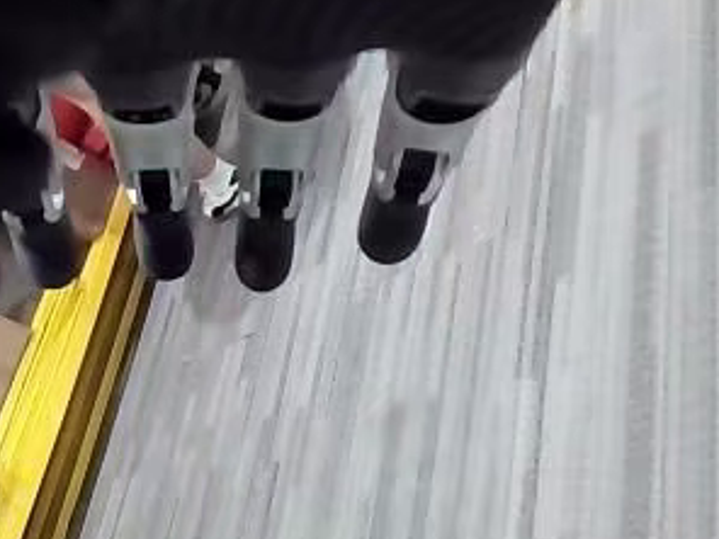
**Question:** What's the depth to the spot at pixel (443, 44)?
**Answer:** The spot at pixel (443, 44) is at a depth of 0.104 m.

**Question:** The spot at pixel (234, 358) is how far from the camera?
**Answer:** The range from the camera to the spot at pixel (234, 358) is 1.574 m.

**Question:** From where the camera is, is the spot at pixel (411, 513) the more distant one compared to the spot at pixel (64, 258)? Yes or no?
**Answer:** yes

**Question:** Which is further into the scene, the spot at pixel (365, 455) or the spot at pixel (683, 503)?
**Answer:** In this photo, of the spot at pixel (365, 455) and the spot at pixel (683, 503), the more distant one is the spot at pixel (365, 455).

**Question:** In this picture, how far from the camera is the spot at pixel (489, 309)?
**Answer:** The estimated depth of the spot at pixel (489, 309) from the camera is 1.134 m.

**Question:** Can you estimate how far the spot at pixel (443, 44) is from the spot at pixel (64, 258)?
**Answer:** Straight-line distance, the spot at pixel (64, 258) to the spot at pixel (443, 44): 0.131 m.

